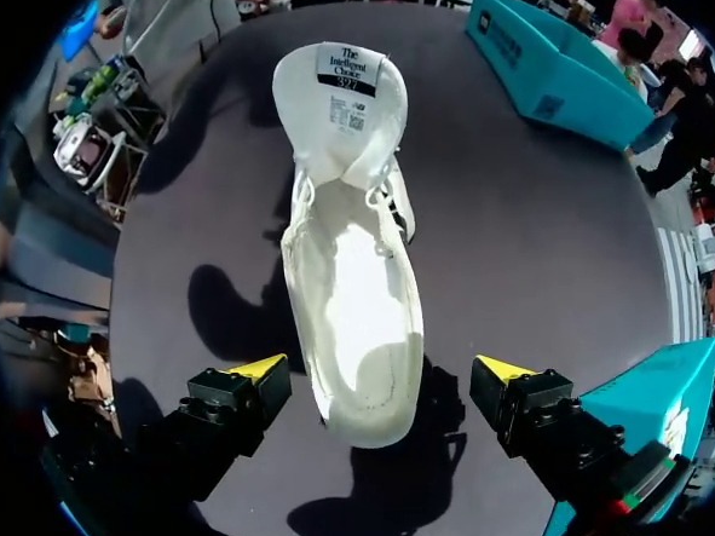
what is distance between point x=478, y=192 and point x=283, y=214
Measure in cm.
I'd say 21.7 cm.

Point x=478, y=192 or point x=416, y=63, which one's closer?
I'd say point x=478, y=192.

How far is point x=283, y=214 from me, looking through this camera, in cm?
I'd estimate 26.0 cm.

Point x=546, y=379 from point x=440, y=272, distance, in cm?
It's about 17.8 cm.

In this photo, does point x=440, y=272 lie less than 41 cm from the point the shot was taken from? Yes or no?
yes

Checking: how far is point x=447, y=316 from my camera right now, in cm?
I'd say 22.7 cm.

